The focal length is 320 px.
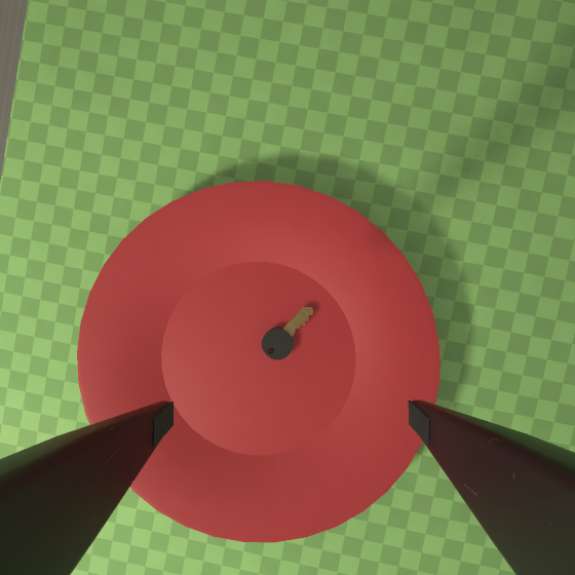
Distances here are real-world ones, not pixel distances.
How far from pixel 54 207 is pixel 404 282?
0.759 ft

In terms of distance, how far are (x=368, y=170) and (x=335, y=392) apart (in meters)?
0.144

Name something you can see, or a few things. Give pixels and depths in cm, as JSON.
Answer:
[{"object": "plate", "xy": [241, 401], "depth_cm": 20.6}, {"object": "key", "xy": [284, 336], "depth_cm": 20.0}]

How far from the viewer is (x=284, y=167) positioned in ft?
0.670

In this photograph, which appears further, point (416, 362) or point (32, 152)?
point (32, 152)

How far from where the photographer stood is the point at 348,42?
0.656ft

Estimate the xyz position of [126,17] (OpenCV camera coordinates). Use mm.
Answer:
(-104, -175, 205)

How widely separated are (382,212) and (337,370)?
0.106 metres

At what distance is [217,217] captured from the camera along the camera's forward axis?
0.193m

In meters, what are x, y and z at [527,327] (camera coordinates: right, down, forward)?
(0.153, 0.025, 0.201)

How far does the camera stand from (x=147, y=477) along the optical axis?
199 mm

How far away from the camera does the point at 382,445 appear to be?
0.194 meters

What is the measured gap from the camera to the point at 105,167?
20.9 centimetres

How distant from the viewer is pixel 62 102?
0.209 meters

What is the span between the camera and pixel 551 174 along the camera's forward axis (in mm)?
198

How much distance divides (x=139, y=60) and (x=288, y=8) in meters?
0.101
